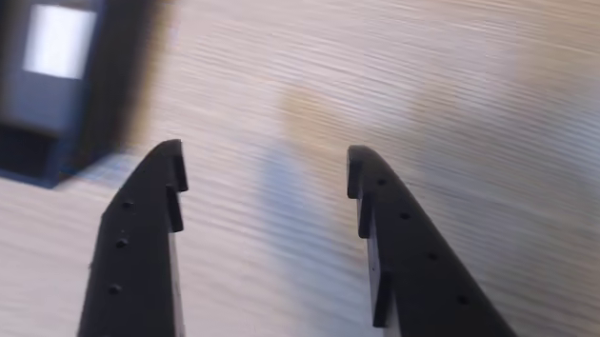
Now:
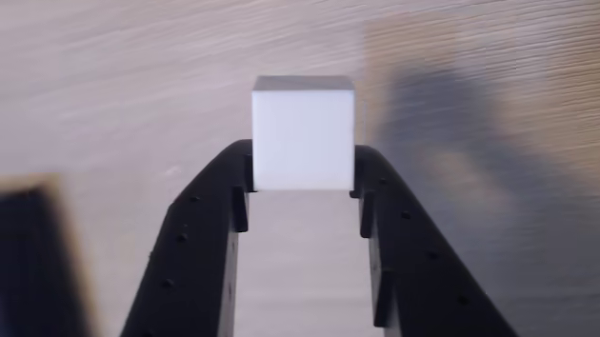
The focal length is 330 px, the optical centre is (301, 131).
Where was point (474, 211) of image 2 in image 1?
[587, 180]
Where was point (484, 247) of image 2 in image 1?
[578, 215]
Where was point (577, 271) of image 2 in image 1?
out of view
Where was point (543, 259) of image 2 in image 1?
out of view
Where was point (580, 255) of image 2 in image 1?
out of view
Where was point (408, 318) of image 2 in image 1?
on the gripper
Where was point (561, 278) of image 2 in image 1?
out of view
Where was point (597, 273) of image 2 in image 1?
out of view
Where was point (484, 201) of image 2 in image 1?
out of view
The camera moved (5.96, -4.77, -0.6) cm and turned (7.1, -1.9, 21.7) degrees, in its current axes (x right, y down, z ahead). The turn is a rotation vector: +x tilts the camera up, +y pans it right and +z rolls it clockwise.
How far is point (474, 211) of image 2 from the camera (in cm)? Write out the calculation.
Same point in image 1: (587, 180)
Lens distortion: small
Corrected for the turn = (587, 180) rotated by (-7.1, 1.9, -21.7) degrees = (614, 107)
Shift in x = 614 − 474 = 140 px
Pixels from centre = 614 − 301 = 313 px
Depth = (focal length × move right − pixels from centre × move ahead) ÷ shift = (330 × 5.96 − 313 × (-0.6)) ÷ 140 = (1966.8 − (-187.8)) ÷ 140 = 2154.6 ÷ 140 = 15.4 cm
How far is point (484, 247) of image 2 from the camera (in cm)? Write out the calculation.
Same point in image 1: (578, 215)
Lens distortion: small
Corrected for the turn = (578, 215) rotated by (-7.1, 1.9, -21.7) degrees = (623, 144)
Shift in x = 623 − 484 = 139 px
Pixels from centre = 623 − 301 = 322 px
Depth = (focal length × move right − pixels from centre × move ahead) ÷ shift = (330 × 5.96 − 322 × (-0.6)) ÷ 139 = (1966.8 − (-193.2)) ÷ 139 = 2160 ÷ 139 = 15.5 cm
